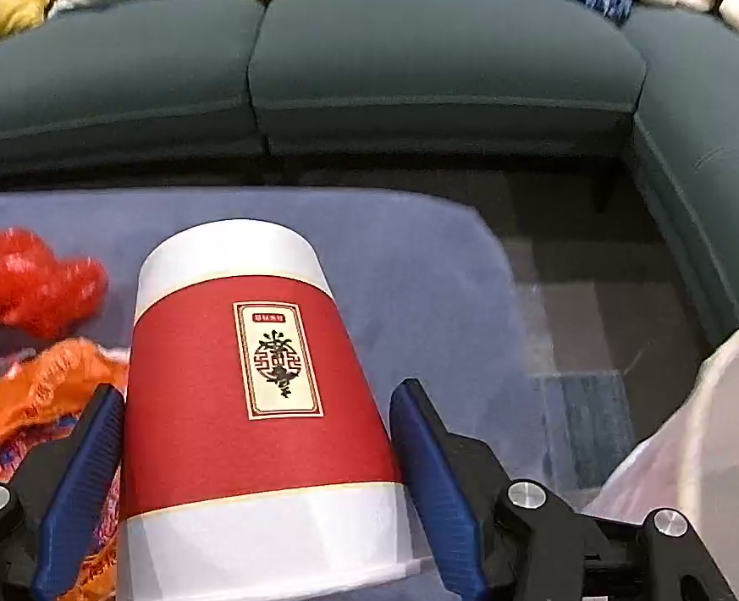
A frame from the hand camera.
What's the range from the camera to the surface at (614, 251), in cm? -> Approximately 100.6 cm.
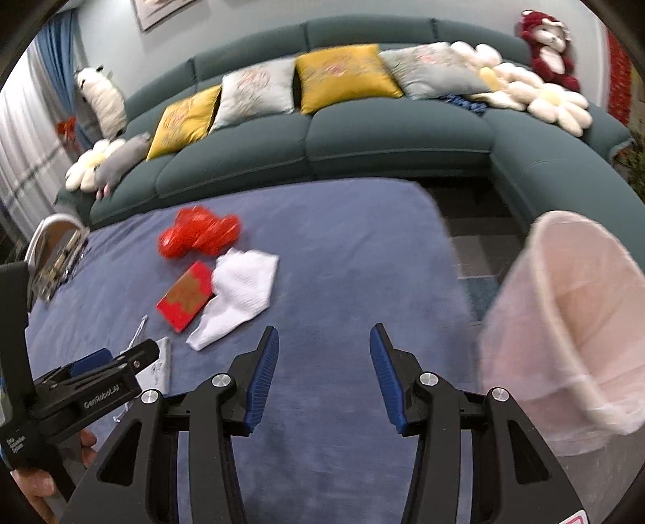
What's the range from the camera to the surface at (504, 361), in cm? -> Approximately 17.4 cm.
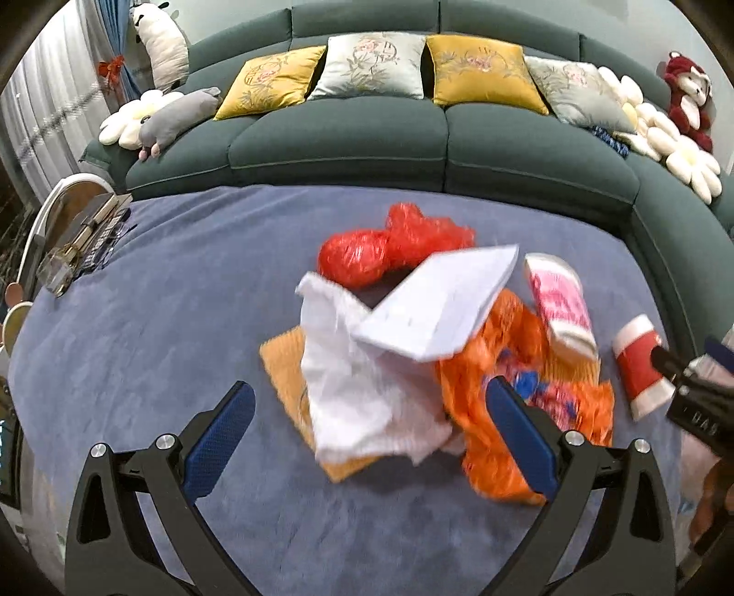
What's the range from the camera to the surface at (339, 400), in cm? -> Approximately 16.7 cm.
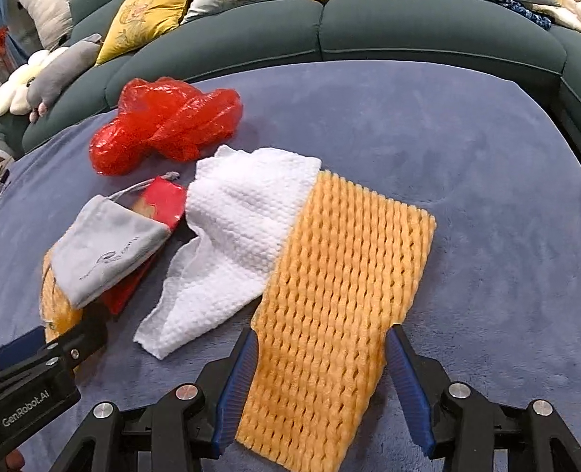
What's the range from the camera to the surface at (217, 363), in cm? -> Approximately 9.2 cm.
